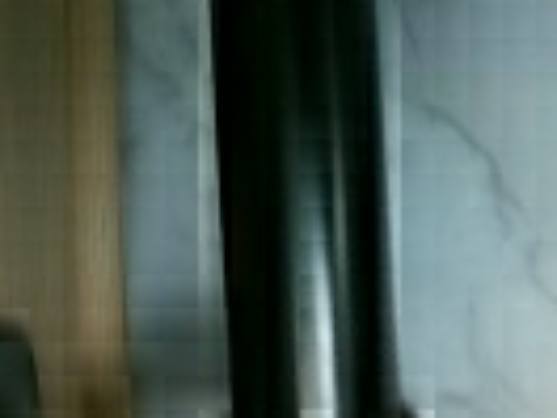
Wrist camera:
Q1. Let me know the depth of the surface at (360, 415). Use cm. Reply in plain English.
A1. It's roughly 16.0 cm from the lens.

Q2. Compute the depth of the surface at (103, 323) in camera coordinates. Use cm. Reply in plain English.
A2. Estimated at 23.7 cm.

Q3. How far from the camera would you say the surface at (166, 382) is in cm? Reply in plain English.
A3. The camera is 25.3 cm from the surface at (166, 382).

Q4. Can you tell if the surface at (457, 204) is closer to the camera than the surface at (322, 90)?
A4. no

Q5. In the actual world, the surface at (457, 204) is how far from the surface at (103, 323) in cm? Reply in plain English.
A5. It comes to 6.9 cm.

